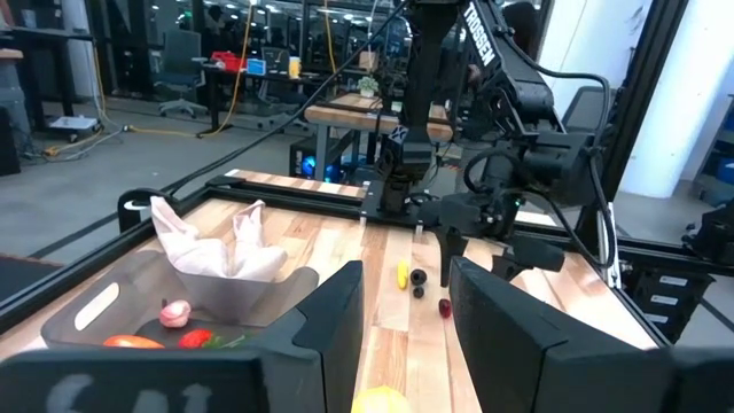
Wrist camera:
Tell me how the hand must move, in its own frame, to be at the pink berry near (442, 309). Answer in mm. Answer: 80 mm to the right, 225 mm down and 307 mm forward.
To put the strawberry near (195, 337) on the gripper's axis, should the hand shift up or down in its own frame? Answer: Down.
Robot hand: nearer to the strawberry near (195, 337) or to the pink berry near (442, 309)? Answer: The strawberry.
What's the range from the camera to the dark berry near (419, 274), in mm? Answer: Approx. 530 mm.
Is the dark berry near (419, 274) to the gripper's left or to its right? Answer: Right.
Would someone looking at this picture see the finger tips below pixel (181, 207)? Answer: Yes.
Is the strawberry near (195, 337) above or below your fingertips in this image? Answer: Below.
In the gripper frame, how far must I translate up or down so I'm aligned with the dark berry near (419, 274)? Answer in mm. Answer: 212 mm down.
